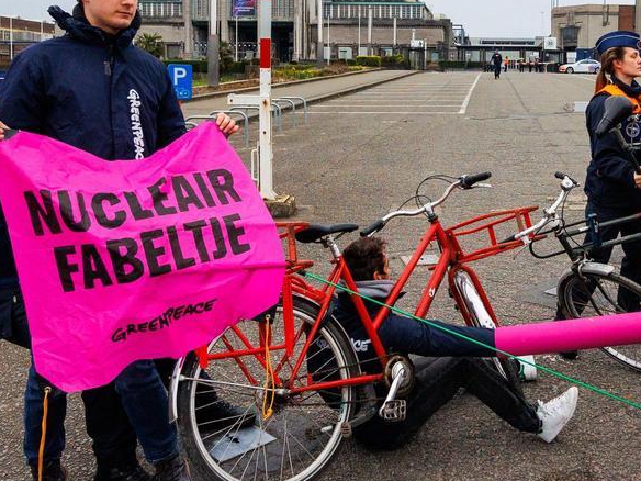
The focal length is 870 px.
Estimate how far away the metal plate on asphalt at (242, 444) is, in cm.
382.4
